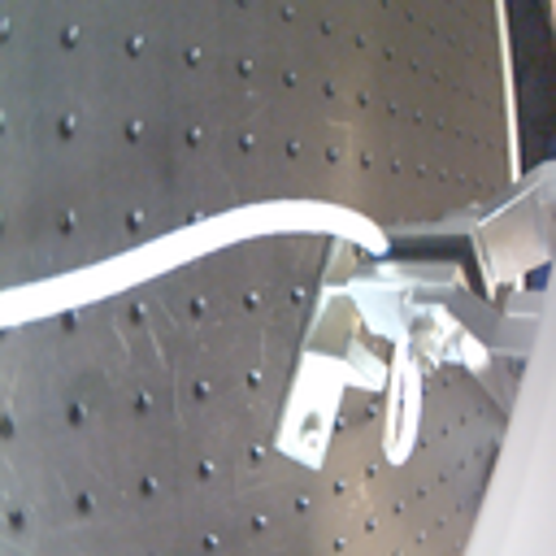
Q: From the camera's point of view, which is nearer: the surface at [506, 84] or the surface at [375, 201]?
A: The surface at [375, 201]
Q: Need to know the nearer one: the surface at [10, 462] or the surface at [475, 128].
A: The surface at [10, 462]
Q: From the surface at [236, 484], how far is the surface at [10, 462]? (Unit: cm)
A: About 9.0 cm
Q: How far is the surface at [193, 440] from the surface at [475, 128]? (Unit: cm)
A: About 25.2 cm
Q: Camera-to-surface at [236, 484] range? (Unit: cm)
A: About 18.4 cm
Q: quick q: the surface at [323, 128] farther from cam than the surface at [193, 440]?
A: Yes
